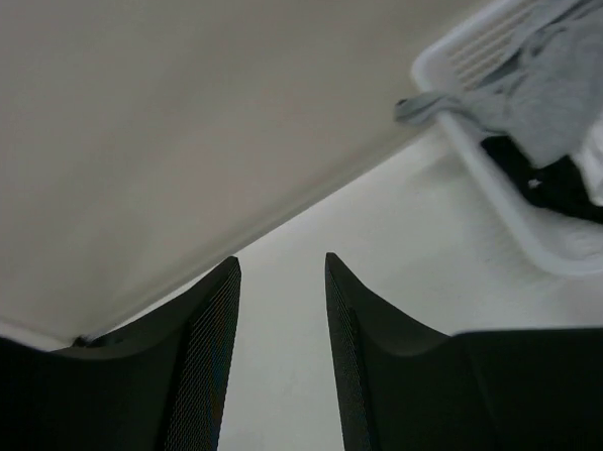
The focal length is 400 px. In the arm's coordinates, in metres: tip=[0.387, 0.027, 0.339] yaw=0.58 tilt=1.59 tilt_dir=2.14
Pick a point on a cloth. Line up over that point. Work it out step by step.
Cloth: at (554, 188)
Spot straight below the gripper: (517, 425)
Offset right in the image ~ 0.112 m
Offset up in the image ~ 0.180 m
Image right, in the arm's axes = (cos(yaw), sin(yaw)) = (cos(0.58), sin(0.58)) = (0.836, 0.548)
Image up, in the arm's axes = (-sin(yaw), cos(yaw)) = (-0.548, 0.836)
Move = offset right * image right + offset up * image up = 0.112 * (0.836, 0.548) + 0.180 * (-0.548, 0.836) = (-0.005, 0.212) m
Target = tip + move = (0.387, 0.027) + (-0.005, 0.212) = (0.382, 0.239) m
Length of the move = sqrt((-0.005)**2 + 0.212**2) = 0.212 m
Lined up before moving (within 0.02 m)? 0.212 >= 0.02, so no
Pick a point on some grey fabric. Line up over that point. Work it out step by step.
Grey fabric: at (545, 102)
Spot straight below the gripper: (517, 425)
Offset right in the image ~ 0.140 m
Offset up in the image ~ 0.244 m
Image right, in the arm's axes = (cos(yaw), sin(yaw)) = (cos(0.58), sin(0.58)) = (0.836, 0.548)
Image up, in the arm's axes = (-sin(yaw), cos(yaw)) = (-0.548, 0.836)
Move = offset right * image right + offset up * image up = 0.140 * (0.836, 0.548) + 0.244 * (-0.548, 0.836) = (-0.017, 0.281) m
Target = tip + move = (0.387, 0.027) + (-0.017, 0.281) = (0.370, 0.308) m
Length of the move = sqrt((-0.017)**2 + 0.281**2) = 0.282 m
Lined up before moving (within 0.02 m)? 0.282 >= 0.02, so no
